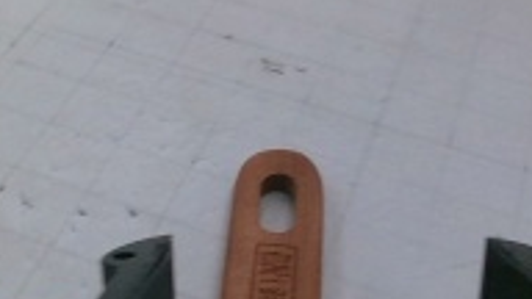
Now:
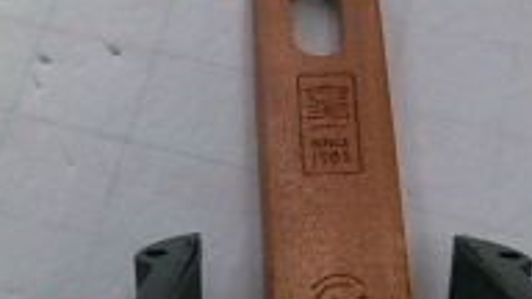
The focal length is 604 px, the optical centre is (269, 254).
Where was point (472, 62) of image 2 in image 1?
[389, 250]
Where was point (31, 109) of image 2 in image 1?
[65, 245]
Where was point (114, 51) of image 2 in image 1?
[132, 213]
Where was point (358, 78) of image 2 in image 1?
[300, 251]
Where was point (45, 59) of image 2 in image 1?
[82, 213]
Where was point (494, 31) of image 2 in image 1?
[408, 231]
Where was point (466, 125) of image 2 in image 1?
[380, 294]
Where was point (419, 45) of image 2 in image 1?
[352, 235]
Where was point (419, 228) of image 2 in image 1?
out of view
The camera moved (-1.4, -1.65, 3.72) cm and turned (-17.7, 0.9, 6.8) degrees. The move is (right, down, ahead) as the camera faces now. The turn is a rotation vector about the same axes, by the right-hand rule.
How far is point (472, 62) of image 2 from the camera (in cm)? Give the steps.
Same point in image 1: (389, 250)
Lens distortion: small
Without the rotation = (389, 250) rotated by (17.7, -0.9, -6.8) degrees = (373, 43)
Shift in x = 373 − 472 = -99 px
Pixels from centre = 373 − 269 = 104 px
Depth = (focal length × move right − pixels from centre × move ahead) / shift = (604 × (-1.4) − 104 × 3.72) / (-99) = (-845.6 − 386.88) / (-99) = -1232.48 / (-99) = 12.4 cm
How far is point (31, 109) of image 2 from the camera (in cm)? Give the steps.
Same point in image 1: (65, 245)
Lens distortion: small
Without the rotation = (65, 245) rotated by (17.7, -0.9, -6.8) degrees = (33, 78)
Shift in y = 78 − 109 = -31 px
Pixels from centre = 78 − 254 = -176 px
Depth = (focal length × move down − pixels from centre × move ahead) / shift = (604 × (-1.65) − (-176) × 3.72) / (-31) = (-996.6 − (-654.72)) / (-31) = -341.88 / (-31) = 11.0 cm
